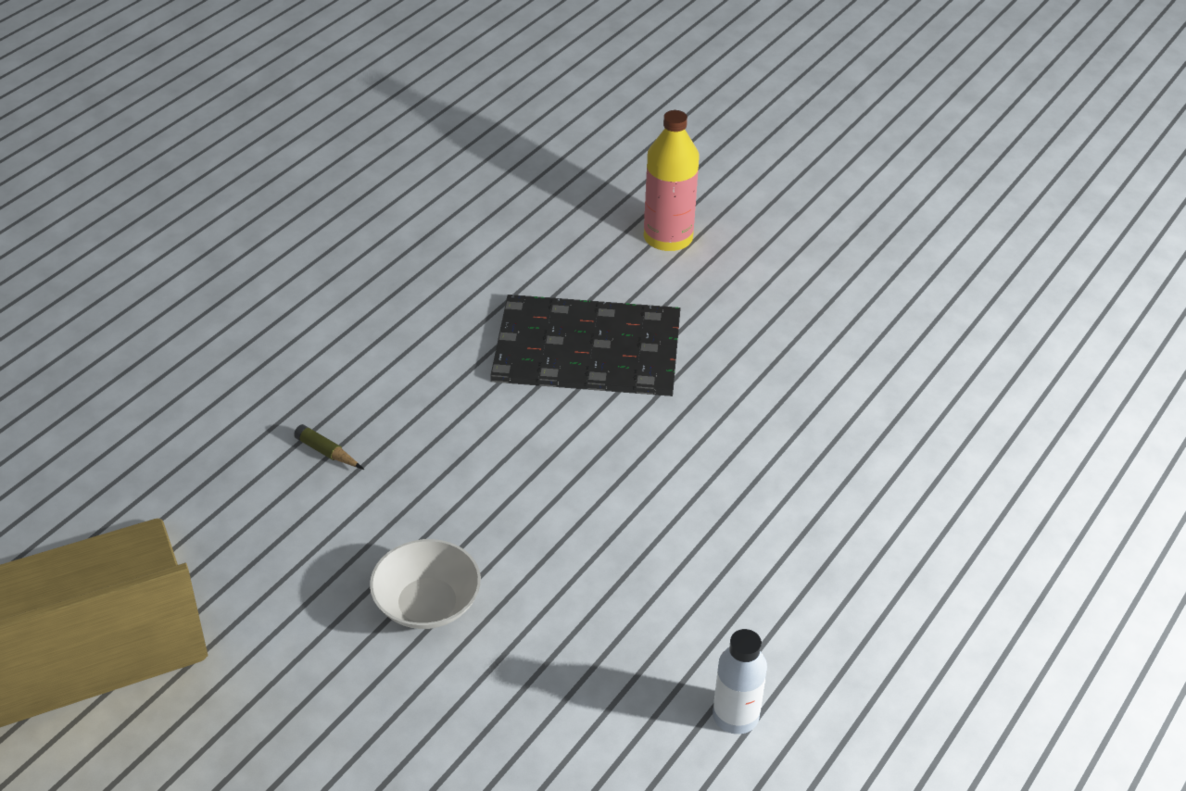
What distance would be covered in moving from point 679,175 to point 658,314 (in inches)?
7.25

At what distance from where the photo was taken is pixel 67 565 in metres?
1.72

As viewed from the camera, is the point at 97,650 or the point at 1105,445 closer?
the point at 97,650

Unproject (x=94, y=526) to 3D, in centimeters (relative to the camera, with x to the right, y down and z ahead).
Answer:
(-55.7, 14.6, 177.7)

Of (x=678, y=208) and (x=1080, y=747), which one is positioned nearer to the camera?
(x=1080, y=747)

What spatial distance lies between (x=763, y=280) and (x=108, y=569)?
2.973ft

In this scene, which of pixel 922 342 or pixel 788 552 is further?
pixel 922 342

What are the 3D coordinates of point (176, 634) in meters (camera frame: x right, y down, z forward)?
(-0.413, 0.237, 1.580)

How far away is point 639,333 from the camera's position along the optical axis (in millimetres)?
2005

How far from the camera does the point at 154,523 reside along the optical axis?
1.77 metres

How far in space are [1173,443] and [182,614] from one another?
1.15 metres

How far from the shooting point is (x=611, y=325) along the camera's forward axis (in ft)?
6.61

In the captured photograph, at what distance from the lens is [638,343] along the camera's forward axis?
199.3 cm

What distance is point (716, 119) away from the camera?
2364mm

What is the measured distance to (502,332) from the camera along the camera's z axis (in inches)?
78.84

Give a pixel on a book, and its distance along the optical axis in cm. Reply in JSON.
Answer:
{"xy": [587, 345], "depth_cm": 198.9}

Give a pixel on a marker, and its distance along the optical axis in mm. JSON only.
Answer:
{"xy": [323, 445], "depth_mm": 1848}

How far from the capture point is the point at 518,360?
1.97 m

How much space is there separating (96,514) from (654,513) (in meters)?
0.63
